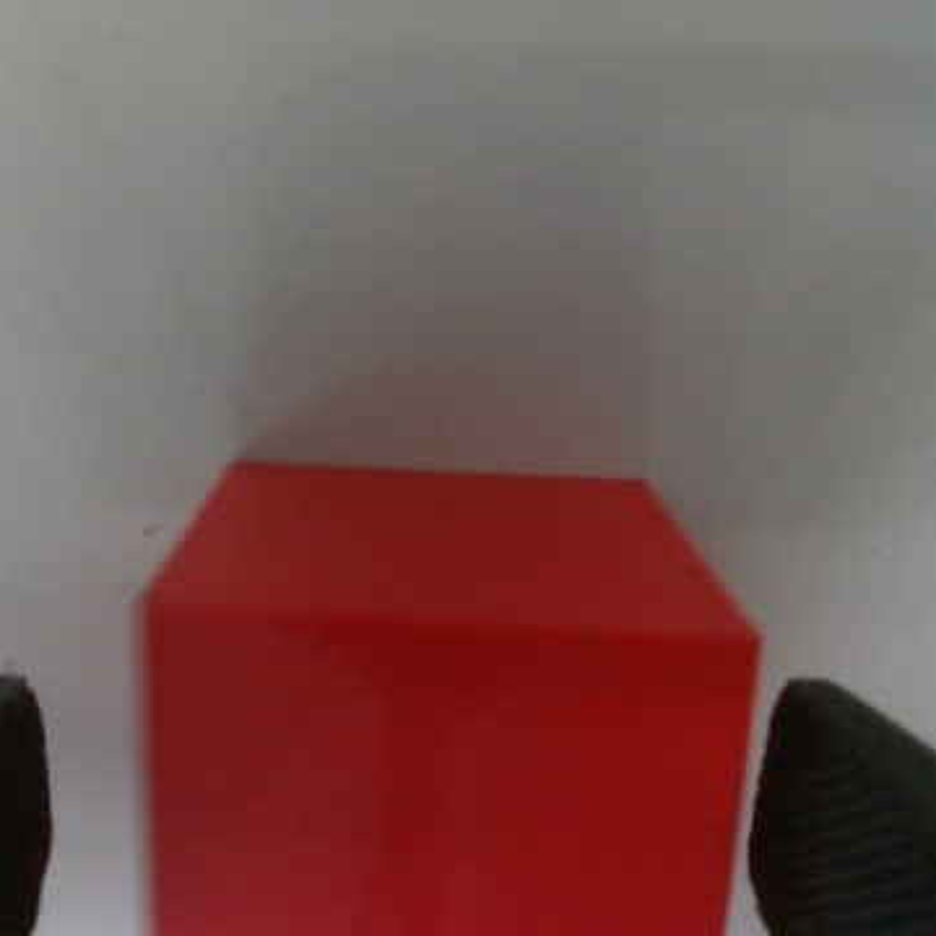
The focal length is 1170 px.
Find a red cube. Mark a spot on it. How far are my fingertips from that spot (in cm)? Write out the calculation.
Where the fingertips would meet: at (396, 779), depth ≈ 11.9 cm
Red cube: at (448, 690), depth ≈ 10.3 cm
Ahead = object depth − fingertip depth = 10.3 − 11.9 = -1.6 cm
Right of the fingertips ≈ 0.4 cm
Down from the fingertips ≈ -1.2 cm
Total distance = √(ahead² + right² + down²) = √((-1.6)² + 0.4² + (-1.2)²) = 2.0 cm
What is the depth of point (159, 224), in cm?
13.4
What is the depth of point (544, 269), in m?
0.133
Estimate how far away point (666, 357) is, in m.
0.135
